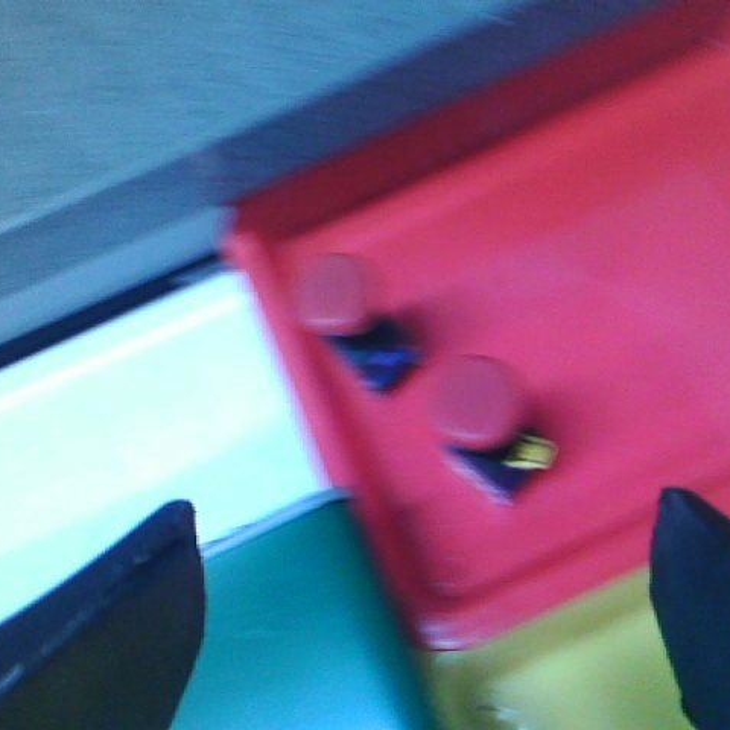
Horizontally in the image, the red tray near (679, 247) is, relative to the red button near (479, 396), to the right.
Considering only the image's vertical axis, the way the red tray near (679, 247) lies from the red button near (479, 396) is up.
